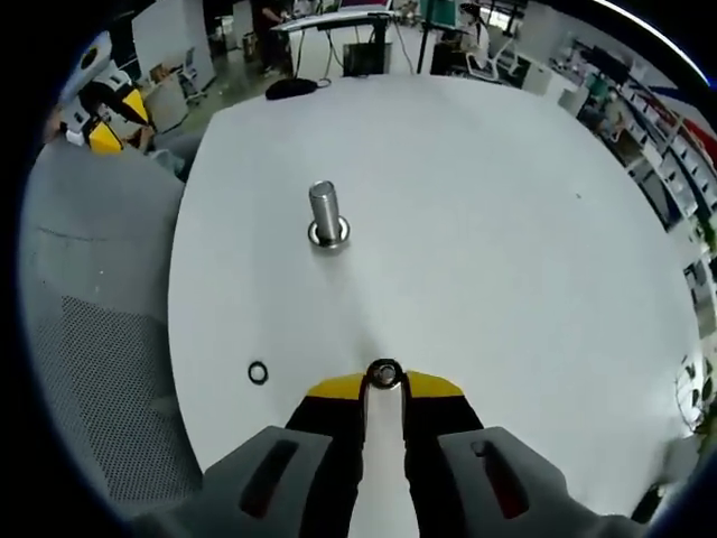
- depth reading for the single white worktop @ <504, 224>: 234 millimetres
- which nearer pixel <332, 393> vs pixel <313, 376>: pixel <332, 393>
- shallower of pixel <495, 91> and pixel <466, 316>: pixel <466, 316>
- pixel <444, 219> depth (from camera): 231 millimetres
